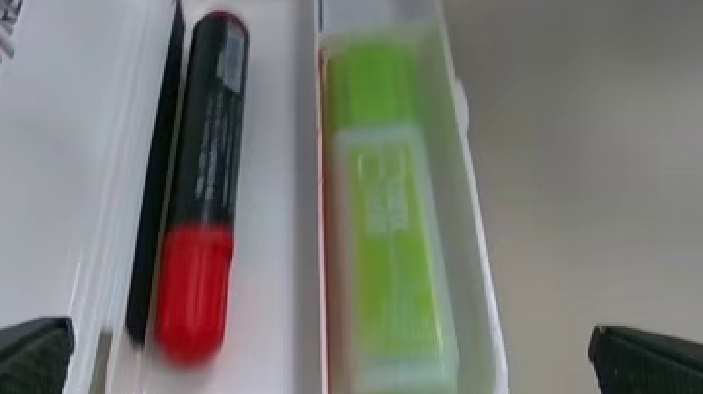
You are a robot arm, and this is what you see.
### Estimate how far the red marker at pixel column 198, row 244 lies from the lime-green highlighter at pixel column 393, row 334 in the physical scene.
50 mm

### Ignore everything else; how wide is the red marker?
16 mm

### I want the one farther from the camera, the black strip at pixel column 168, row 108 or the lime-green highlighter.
the black strip

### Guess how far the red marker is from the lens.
181 mm

